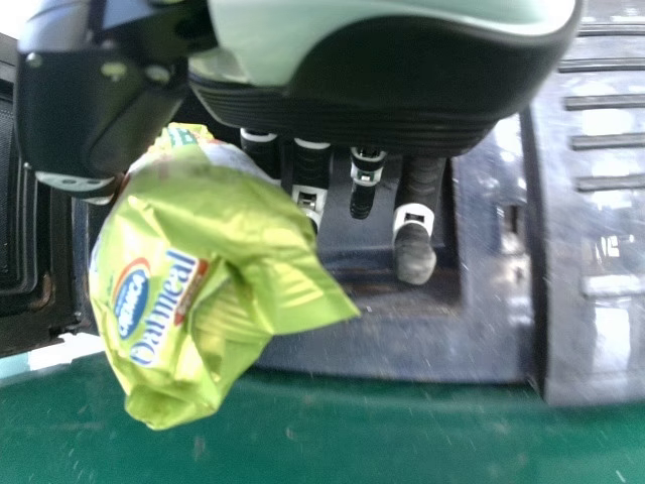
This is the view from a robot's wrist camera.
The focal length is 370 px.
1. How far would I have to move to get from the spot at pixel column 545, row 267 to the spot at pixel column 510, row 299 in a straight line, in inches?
Measured in 3D, the distance from the spot at pixel column 545, row 267 to the spot at pixel column 510, row 299 is 1.3 inches.
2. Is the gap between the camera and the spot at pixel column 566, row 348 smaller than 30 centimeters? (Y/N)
Y.
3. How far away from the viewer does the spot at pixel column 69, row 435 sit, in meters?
The spot at pixel column 69, row 435 appears at a camera distance of 0.126 meters.
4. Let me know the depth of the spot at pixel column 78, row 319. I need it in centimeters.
From where the picture was taken, the spot at pixel column 78, row 319 is about 25.0 centimeters away.
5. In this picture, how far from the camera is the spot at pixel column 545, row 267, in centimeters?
In camera coordinates, the spot at pixel column 545, row 267 has a depth of 14.9 centimeters.
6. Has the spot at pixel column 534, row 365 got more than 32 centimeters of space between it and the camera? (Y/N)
N.
